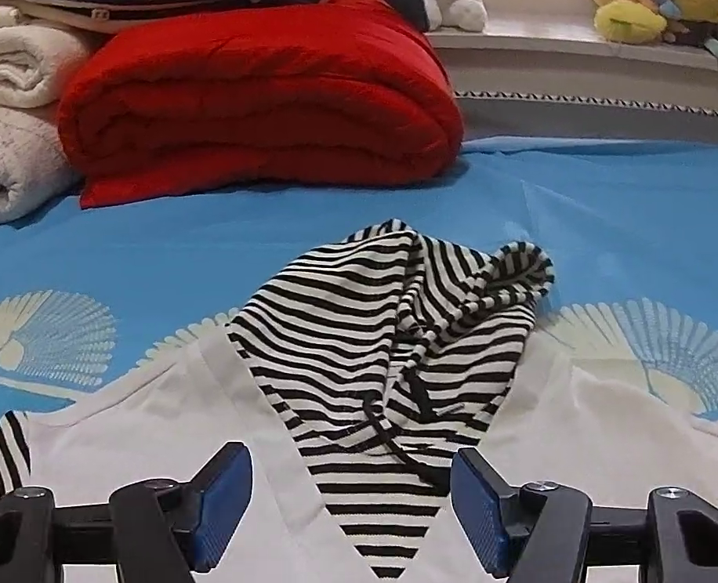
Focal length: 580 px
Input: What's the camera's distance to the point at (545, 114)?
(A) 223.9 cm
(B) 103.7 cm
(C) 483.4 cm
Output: (B) 103.7 cm
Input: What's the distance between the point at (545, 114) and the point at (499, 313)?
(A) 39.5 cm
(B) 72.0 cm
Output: (B) 72.0 cm
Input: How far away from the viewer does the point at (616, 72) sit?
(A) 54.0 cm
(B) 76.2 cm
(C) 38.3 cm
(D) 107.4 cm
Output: (D) 107.4 cm
